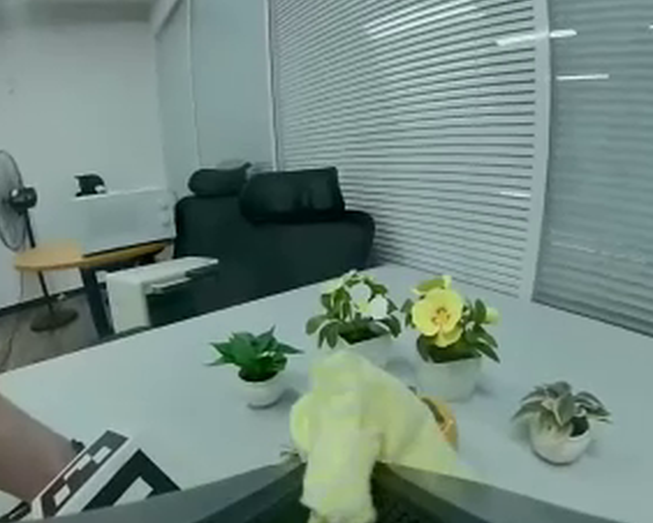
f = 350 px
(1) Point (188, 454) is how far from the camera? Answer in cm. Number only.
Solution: 33.8
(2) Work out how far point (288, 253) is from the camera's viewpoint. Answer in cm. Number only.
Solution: 107.1
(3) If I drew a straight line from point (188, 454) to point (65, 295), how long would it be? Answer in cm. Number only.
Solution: 329.5
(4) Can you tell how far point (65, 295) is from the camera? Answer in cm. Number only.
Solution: 277.2
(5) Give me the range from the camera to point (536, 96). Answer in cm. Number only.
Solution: 62.9
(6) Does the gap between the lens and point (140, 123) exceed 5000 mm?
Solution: No
